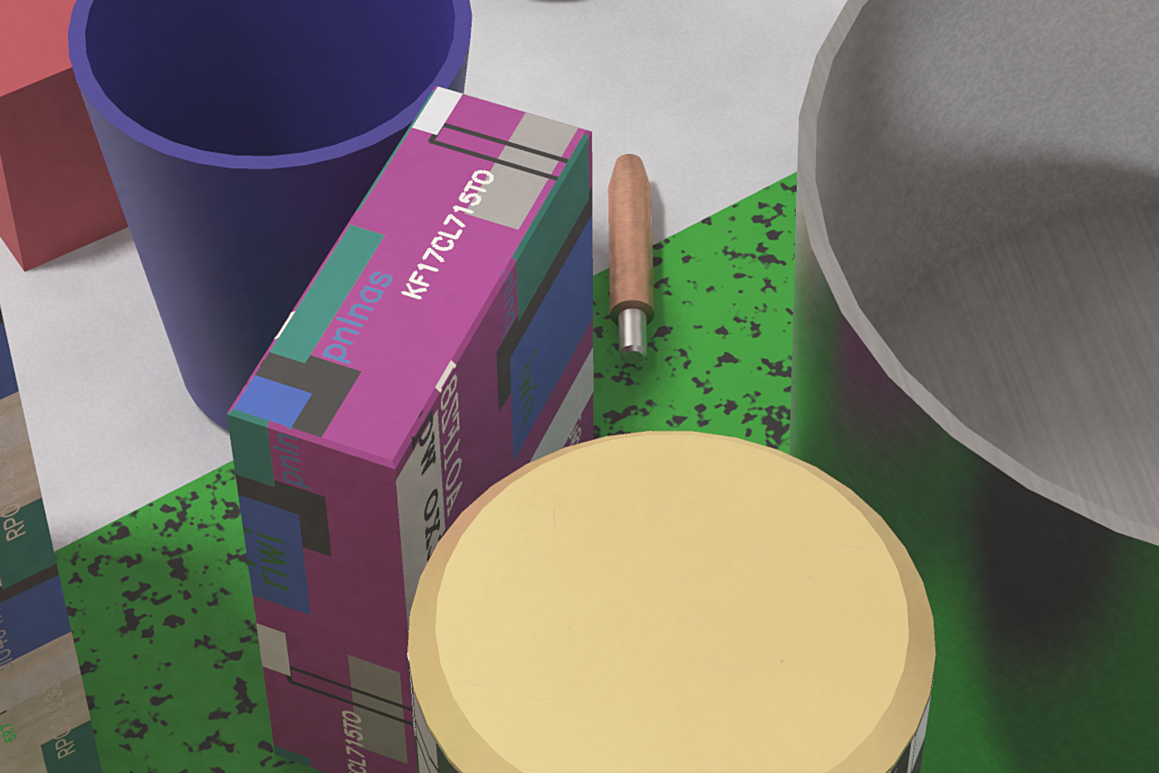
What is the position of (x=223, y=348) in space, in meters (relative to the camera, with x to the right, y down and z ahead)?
(-0.065, -0.007, 0.580)

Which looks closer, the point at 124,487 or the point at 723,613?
the point at 723,613

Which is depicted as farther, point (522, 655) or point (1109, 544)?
point (1109, 544)

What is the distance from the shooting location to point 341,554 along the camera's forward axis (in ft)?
1.649

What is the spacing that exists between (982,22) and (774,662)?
18.6cm

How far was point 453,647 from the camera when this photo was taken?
0.439 meters

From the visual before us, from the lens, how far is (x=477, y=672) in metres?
0.436

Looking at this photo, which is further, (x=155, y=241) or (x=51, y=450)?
(x=51, y=450)

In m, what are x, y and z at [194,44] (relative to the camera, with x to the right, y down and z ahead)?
(-0.072, -0.063, 0.589)

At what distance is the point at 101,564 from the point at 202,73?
3.68 inches

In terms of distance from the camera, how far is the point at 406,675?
52.1cm

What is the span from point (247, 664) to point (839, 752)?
17.3cm

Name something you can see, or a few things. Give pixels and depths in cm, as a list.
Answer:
- cup (251, 100): 60.3 cm

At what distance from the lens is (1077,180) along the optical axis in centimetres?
63.0

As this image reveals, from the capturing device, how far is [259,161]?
20.96 inches

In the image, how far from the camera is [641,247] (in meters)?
0.626

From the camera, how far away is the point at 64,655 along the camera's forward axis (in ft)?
1.673

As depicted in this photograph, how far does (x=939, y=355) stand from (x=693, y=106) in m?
0.087
